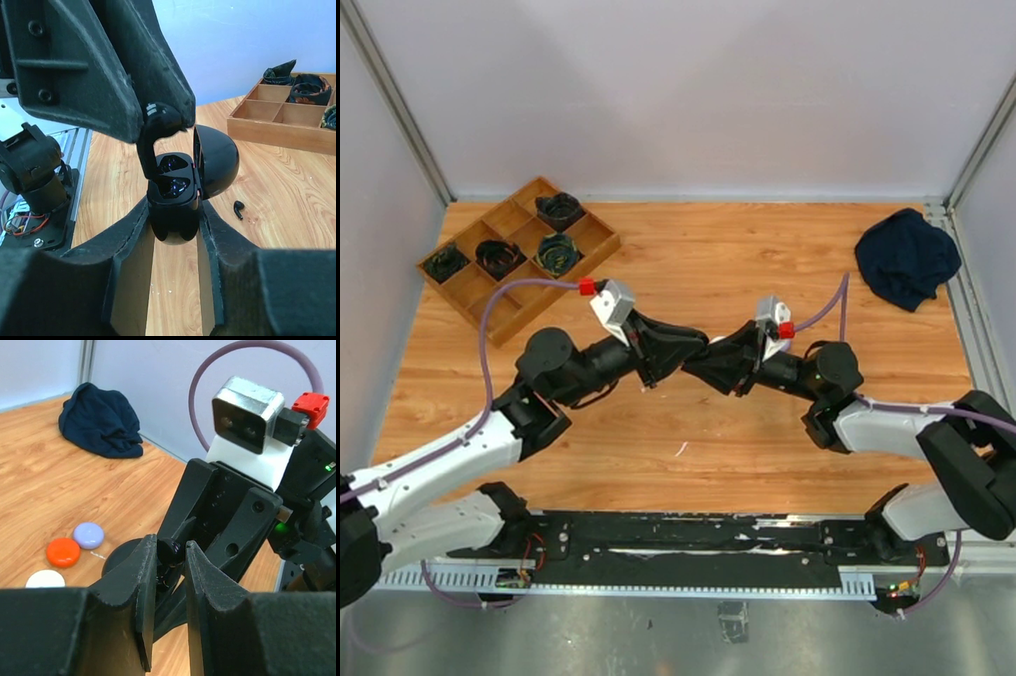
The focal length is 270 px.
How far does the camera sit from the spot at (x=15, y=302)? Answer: 33 millimeters
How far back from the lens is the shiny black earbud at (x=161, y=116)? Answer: 95 millimeters
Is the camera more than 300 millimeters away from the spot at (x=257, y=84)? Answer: Yes
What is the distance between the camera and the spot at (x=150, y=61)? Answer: 107 millimeters
